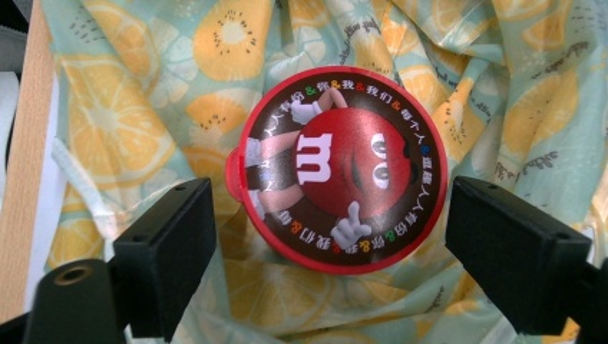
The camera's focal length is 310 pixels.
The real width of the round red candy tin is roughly 6 cm.
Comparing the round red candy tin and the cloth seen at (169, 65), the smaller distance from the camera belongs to the round red candy tin.
